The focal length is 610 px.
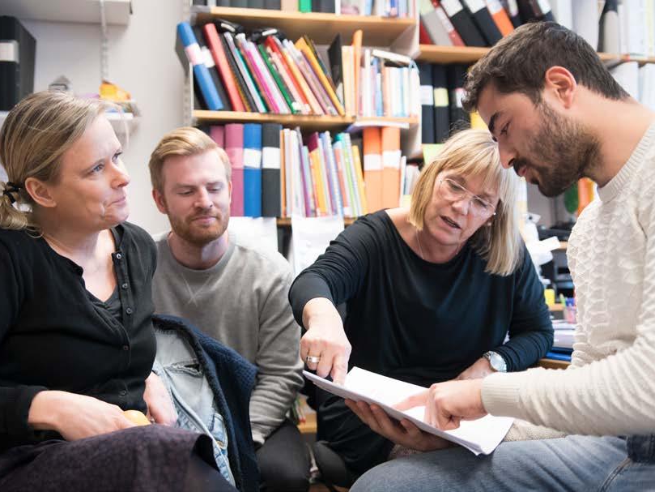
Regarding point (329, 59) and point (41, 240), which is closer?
point (41, 240)

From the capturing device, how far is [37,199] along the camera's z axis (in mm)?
1206

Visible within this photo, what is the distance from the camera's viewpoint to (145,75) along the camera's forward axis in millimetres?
2611

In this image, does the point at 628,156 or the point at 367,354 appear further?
the point at 367,354

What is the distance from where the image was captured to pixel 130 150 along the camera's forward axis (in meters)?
2.60

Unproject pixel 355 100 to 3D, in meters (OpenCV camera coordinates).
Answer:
(0.11, -0.58, 2.43)

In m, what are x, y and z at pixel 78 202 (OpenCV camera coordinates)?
(-0.48, -0.09, 1.20)

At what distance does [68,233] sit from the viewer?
4.03 feet

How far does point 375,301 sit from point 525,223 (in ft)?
3.89

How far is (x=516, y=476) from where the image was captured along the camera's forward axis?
1.12 meters

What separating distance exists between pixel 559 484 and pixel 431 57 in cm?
192

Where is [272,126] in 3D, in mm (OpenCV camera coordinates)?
(-212, -458, 2367)

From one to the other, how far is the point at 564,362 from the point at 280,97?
141 cm

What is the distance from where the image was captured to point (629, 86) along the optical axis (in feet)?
8.59

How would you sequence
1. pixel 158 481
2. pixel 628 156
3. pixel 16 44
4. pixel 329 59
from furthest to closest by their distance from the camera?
pixel 329 59, pixel 16 44, pixel 628 156, pixel 158 481

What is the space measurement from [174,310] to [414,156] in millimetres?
1239

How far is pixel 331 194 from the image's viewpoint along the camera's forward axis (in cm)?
245

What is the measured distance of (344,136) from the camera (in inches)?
97.4

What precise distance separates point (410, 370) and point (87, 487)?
3.15 feet

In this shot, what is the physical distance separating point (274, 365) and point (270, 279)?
0.87 ft

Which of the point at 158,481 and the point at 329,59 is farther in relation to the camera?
the point at 329,59

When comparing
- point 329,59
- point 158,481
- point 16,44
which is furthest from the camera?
point 329,59

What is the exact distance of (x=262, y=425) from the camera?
5.69ft
